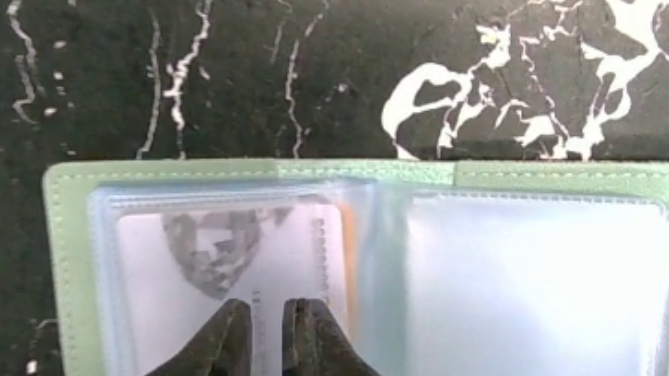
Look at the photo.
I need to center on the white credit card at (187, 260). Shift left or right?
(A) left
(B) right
(A) left
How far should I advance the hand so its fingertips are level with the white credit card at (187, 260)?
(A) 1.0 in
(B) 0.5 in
(A) 1.0 in
